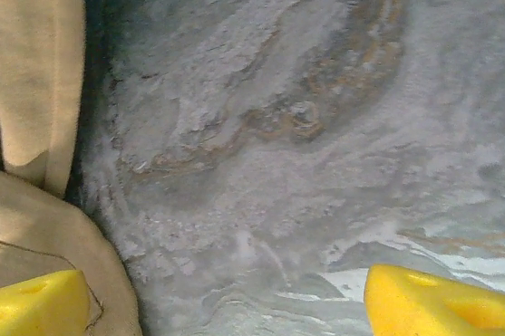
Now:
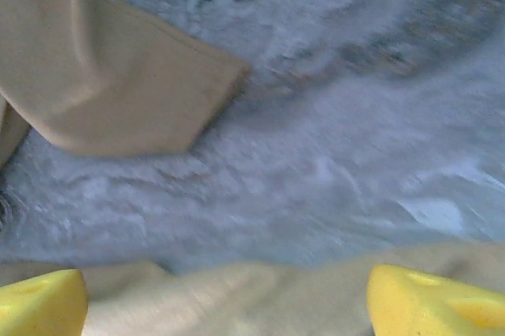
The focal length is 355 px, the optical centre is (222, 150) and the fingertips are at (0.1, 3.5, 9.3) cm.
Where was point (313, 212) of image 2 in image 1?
[241, 289]
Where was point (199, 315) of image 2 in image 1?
out of view
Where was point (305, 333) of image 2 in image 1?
out of view
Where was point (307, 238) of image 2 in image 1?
[239, 316]
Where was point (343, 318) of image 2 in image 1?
out of view
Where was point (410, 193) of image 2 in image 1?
[332, 265]
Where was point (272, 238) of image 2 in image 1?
[208, 318]
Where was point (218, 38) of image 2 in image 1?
[133, 118]
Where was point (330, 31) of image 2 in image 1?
[232, 97]
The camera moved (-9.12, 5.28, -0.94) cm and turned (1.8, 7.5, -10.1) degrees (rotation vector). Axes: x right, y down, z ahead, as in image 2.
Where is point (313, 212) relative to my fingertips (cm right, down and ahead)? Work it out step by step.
Match in image 1: (241, 289)
Lens distortion: small
Without the rotation = (241, 289) rotated by (-1.8, -7.5, 10.1) degrees = (168, 300)
Shift in x = 168 - 313 = -145 px
Pixels from centre = 168 - 222 = -54 px
Depth = (focal length × move right - pixels from centre × move ahead) / shift = (355 × (-9.12) - (-54) × (-0.94)) / (-145) = (-3237.6 - 50.76) / (-145) = -3288.36 / (-145) = 22.7 cm
Right of the camera = (x - centre x) × depth / focal length = (313 - 222) × 22.7 / 355 = 5.8 cm
Down from the camera = (y - centre y) × depth / focal length = (212 - 150) × 22.7 / 355 = 4.0 cm
Offset = (right, down, depth) - fingertips = (5.8, 4.0, 22.7) - (0.1, 3.5, 9.3) = (5.7, 0.5, 13.4) cm
Is that point where the fingertips would close? no
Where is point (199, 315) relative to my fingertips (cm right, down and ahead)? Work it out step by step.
Match in image 1: out of view, so can't triangulate
Depth ≈ 22.1 cm
Right of the camera = (x - centre x) × depth / focal length = (199 - 222) × 22.1 / 355 = -1.4 cm
Down from the camera = (y - centre y) × depth / focal length = (315 - 150) × 22.1 / 355 = 10.3 cm
Offset = (right, down, depth) - fingertips = (-1.4, 10.3, 22.1) - (0.1, 3.5, 9.3) = (-1.5, 6.8, 12.8) cm
Is that point where the fingertips would close? no
